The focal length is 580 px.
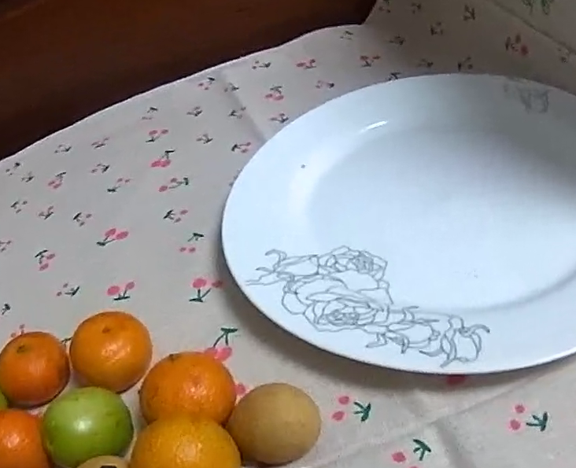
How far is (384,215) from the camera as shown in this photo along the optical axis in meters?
0.258

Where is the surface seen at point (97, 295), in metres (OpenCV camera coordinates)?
(-0.090, 0.028, 0.268)

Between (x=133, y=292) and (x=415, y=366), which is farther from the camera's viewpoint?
(x=133, y=292)

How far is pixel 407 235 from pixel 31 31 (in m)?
0.321

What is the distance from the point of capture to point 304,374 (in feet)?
0.677

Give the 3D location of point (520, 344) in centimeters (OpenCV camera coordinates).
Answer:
(7.7, 3.3, 17.9)

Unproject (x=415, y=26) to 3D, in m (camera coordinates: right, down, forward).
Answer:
(0.091, -0.148, 0.389)

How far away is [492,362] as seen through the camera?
175mm

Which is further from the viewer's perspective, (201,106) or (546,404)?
(201,106)

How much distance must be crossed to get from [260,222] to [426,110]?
0.118 metres

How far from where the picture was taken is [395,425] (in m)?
0.181

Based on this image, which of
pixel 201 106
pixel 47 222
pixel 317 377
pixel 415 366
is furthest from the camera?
pixel 201 106

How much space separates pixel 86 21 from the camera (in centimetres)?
40.0

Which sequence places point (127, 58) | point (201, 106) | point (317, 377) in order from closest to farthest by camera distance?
point (317, 377) → point (201, 106) → point (127, 58)

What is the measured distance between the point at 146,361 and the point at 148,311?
3.7cm

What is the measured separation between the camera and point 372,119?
0.311 metres

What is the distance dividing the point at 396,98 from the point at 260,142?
8.1 centimetres

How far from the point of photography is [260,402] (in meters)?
0.174

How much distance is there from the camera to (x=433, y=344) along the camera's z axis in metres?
0.188

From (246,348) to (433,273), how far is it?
3.10 inches

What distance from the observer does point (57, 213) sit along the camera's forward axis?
0.331m

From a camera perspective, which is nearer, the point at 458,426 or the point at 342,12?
the point at 458,426

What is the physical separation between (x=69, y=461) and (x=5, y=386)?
57mm
